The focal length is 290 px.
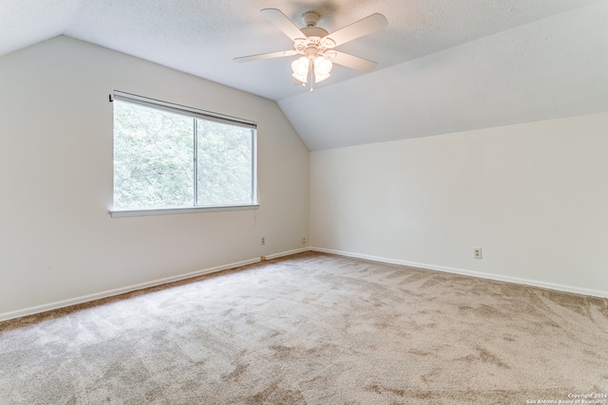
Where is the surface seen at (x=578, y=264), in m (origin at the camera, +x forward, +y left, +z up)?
(2.93, -2.73, -0.61)

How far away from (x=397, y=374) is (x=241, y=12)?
2649 mm

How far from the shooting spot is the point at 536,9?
2.16m

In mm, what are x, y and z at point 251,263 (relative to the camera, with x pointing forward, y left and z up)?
(4168, 745, -860)

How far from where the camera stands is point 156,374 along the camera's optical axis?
5.37 ft

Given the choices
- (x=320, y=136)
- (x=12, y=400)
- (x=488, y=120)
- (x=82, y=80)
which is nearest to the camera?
(x=12, y=400)

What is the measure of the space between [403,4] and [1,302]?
3.81 m

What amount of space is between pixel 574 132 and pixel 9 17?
4.68 metres

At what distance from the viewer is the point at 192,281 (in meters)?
3.36

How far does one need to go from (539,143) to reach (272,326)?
129 inches

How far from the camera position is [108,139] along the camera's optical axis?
2.86 meters

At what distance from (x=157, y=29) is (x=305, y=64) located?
1327 mm

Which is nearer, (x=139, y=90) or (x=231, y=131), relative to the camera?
(x=139, y=90)

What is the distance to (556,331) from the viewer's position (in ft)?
6.91

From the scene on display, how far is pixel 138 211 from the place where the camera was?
3039 millimetres

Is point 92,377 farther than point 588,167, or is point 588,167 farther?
point 588,167

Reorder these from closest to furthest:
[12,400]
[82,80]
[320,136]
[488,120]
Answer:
[12,400] → [82,80] → [488,120] → [320,136]

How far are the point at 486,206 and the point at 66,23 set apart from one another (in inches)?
175

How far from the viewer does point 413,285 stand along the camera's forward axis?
10.3 ft

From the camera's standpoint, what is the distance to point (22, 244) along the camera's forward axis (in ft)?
7.89

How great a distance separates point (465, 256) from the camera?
3.62 metres

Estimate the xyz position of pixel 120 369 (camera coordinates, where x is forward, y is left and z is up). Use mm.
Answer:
(1678, 1046, -952)

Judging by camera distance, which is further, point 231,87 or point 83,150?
point 231,87
